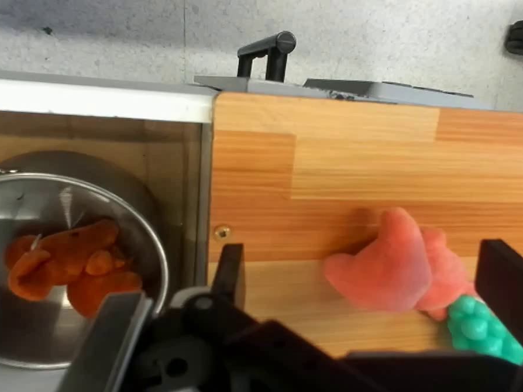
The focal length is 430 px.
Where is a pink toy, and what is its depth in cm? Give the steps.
Location: (402, 275)
Opposite edges: (362, 307), (445, 238)
Span in the image = √((445 − 362)² + (307 − 238)²) = 108 px
Real span ≈ 4.8 cm
Depth = focal length × real span ÷ span in the image = 430 × 4.8 ÷ 108 = 19.1 cm
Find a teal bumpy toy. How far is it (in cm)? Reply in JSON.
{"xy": [481, 335], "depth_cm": 21.0}
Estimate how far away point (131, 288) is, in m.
0.25
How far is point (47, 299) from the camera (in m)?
0.26
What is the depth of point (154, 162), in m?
0.26
